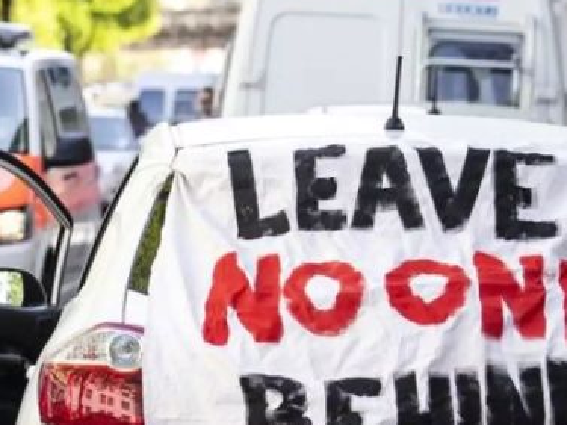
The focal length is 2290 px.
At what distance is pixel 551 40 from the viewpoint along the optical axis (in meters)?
13.9

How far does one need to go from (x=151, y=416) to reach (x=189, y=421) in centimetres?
8

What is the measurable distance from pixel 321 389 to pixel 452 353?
296 millimetres

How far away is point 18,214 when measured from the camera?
1309 cm

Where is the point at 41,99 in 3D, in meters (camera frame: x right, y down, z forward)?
(-1.51, -0.71, 14.36)

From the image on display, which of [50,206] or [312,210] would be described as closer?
[312,210]

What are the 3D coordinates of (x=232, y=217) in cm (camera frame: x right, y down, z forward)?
(-12, 1, 513)

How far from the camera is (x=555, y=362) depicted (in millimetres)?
4966

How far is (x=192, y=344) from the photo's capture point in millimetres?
4943

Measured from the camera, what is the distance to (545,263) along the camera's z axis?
5.07m

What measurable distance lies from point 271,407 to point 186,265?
39 centimetres

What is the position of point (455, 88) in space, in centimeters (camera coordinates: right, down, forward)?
(106, -76, 1408)

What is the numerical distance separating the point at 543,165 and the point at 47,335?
183 centimetres

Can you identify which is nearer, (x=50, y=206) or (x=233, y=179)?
(x=233, y=179)

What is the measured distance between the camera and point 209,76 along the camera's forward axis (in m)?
44.9

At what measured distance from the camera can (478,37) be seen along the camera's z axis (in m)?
13.9

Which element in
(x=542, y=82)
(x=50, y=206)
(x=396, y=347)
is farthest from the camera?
(x=542, y=82)

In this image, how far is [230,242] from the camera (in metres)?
5.10

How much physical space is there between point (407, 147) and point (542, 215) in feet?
1.13

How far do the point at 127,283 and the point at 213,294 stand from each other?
0.72 feet

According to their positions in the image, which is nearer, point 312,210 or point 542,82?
point 312,210

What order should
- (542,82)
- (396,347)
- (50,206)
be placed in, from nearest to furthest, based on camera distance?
1. (396,347)
2. (50,206)
3. (542,82)

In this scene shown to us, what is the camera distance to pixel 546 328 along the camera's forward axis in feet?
16.4
